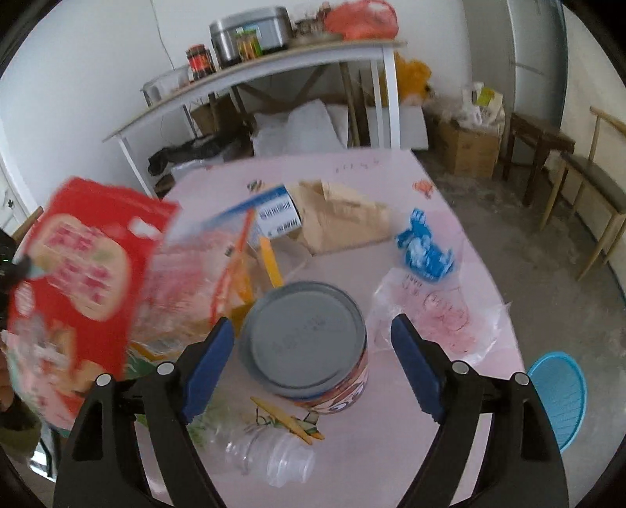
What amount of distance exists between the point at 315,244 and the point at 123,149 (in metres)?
1.08

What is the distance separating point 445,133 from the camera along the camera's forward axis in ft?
3.61

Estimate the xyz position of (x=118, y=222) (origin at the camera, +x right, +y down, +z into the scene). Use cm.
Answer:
(-13.6, -2.5, 12.9)

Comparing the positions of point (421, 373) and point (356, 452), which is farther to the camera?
point (356, 452)

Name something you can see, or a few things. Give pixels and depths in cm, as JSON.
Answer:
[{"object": "tin can", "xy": [305, 344], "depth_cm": 10.8}]

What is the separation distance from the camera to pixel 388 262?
0.814 ft

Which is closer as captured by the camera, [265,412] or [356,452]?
[356,452]

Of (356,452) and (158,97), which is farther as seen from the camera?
(158,97)

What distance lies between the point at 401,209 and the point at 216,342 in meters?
0.29

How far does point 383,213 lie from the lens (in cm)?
26.4

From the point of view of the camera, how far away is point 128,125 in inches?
25.30

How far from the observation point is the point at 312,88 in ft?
4.56

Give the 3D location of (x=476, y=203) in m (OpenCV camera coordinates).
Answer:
(0.818, -0.273, 0.959)

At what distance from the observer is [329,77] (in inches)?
52.73

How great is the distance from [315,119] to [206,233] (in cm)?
113.2

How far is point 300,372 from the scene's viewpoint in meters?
0.10

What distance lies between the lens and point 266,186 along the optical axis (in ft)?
1.36

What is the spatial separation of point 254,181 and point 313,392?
1.387 ft
